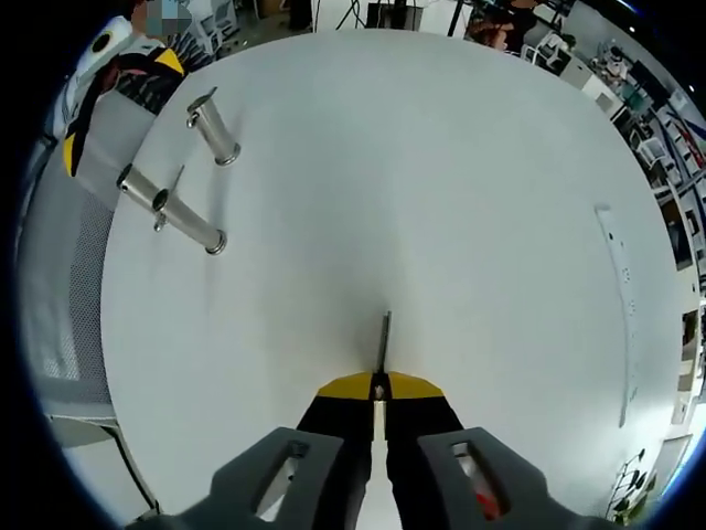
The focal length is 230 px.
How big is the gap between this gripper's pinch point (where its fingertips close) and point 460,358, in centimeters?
5.2

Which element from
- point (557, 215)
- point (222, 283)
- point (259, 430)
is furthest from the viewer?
point (557, 215)

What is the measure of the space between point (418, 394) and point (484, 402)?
0.07m

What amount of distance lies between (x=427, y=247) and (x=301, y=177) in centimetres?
10.0

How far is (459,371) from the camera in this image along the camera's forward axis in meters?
0.12

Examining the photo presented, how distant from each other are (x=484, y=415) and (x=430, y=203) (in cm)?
14.8

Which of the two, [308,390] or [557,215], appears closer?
[308,390]

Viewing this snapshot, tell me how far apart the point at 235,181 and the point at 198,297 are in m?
0.09

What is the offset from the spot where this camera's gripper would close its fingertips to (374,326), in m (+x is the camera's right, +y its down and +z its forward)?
(0.000, -0.030, 0.004)

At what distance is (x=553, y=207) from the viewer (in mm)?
162

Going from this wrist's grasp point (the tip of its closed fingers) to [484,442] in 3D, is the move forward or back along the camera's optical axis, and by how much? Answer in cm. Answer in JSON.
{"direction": "back", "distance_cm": 7.7}

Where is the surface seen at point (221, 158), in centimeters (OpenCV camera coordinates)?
(-12.2, -9.3, 14.9)

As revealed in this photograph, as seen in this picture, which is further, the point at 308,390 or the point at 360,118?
the point at 360,118

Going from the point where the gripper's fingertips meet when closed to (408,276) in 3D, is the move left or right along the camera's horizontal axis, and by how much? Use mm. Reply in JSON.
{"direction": "right", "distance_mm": 20}

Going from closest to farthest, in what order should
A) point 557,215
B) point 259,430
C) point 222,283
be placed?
point 259,430 → point 222,283 → point 557,215

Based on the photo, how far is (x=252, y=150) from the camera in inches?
6.33

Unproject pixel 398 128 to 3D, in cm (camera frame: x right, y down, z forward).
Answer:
(2.6, -12.1, 17.2)

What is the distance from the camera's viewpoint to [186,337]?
0.393 ft

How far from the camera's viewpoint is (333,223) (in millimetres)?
145

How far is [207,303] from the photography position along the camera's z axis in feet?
0.42

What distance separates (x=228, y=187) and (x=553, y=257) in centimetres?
26.6

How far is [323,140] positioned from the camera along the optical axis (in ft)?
0.54

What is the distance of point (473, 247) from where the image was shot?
0.477ft

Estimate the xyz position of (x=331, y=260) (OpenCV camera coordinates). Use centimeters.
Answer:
(-2.2, -0.6, 13.9)

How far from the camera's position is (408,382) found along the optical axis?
96mm

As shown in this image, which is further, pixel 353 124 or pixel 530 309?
pixel 353 124

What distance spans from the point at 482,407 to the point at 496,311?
6.4 cm
